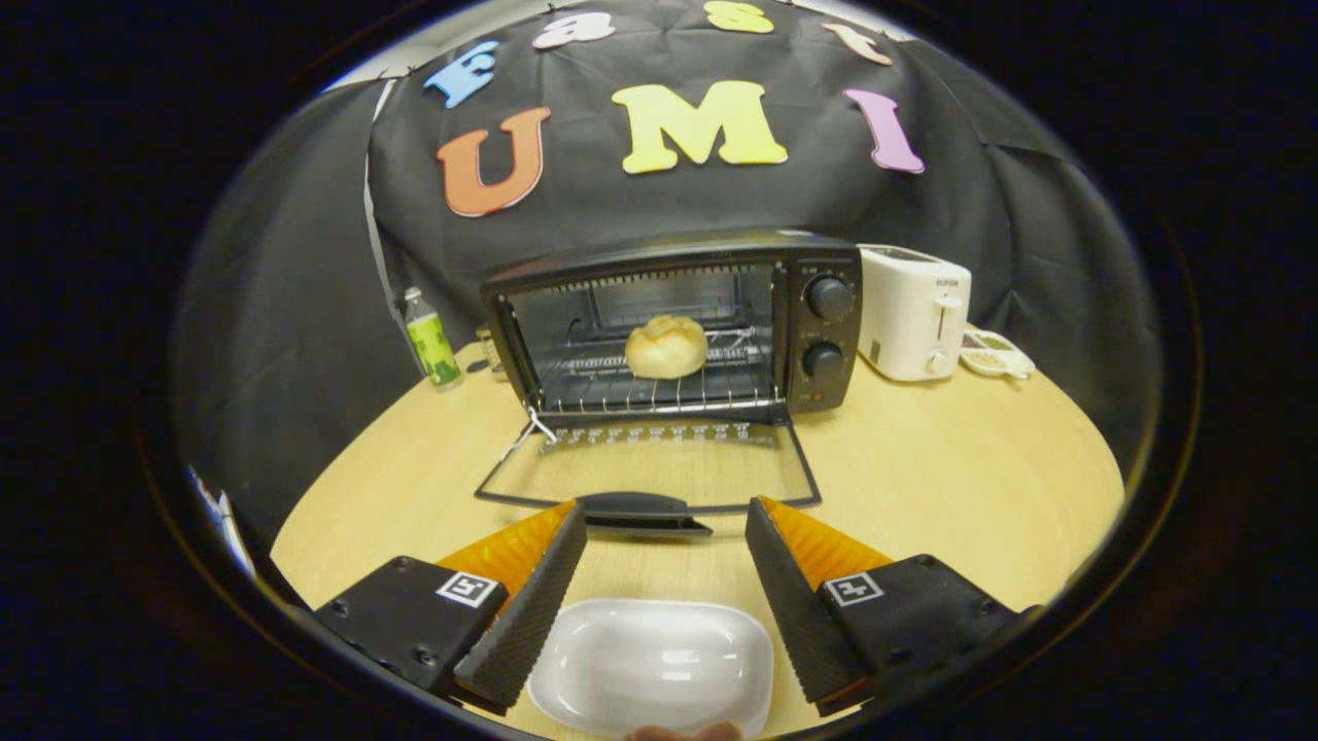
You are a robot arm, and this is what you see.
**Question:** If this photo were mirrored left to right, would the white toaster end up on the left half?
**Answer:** yes

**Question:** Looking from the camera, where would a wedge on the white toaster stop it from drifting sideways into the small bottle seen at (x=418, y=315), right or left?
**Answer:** left

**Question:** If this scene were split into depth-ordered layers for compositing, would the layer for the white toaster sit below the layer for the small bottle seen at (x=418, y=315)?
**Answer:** no

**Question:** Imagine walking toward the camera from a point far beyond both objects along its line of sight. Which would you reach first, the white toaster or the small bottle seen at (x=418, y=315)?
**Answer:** the small bottle

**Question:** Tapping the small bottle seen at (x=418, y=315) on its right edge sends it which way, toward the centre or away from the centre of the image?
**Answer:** away from the centre

